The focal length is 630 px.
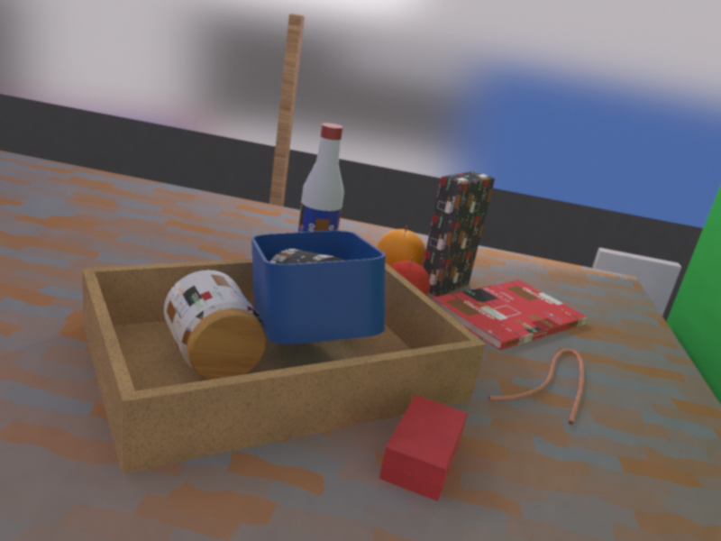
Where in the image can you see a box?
(456,230)

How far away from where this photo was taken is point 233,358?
664 mm

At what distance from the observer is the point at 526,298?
39.08 inches

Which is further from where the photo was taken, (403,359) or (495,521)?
(403,359)

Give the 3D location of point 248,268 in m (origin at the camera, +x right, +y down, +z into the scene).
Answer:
(-0.142, -0.003, 0.801)

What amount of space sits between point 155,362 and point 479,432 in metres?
0.359

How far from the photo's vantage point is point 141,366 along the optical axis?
68.1cm

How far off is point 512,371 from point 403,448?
0.925 ft

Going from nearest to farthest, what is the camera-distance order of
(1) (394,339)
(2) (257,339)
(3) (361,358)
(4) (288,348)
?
1. (3) (361,358)
2. (2) (257,339)
3. (4) (288,348)
4. (1) (394,339)

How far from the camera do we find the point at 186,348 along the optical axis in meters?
0.651

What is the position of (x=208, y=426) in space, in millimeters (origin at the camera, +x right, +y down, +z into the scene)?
(-135, 139, 562)

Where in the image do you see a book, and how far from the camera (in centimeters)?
(509, 313), 93.0 centimeters

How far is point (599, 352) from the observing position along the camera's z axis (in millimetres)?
888

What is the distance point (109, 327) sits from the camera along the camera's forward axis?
0.607 meters

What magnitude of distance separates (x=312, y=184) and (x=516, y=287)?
37.8 cm

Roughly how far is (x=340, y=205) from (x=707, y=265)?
0.676 m

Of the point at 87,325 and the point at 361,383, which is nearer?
the point at 361,383

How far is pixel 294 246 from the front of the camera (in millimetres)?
795

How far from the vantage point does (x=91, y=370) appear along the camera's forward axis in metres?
0.666
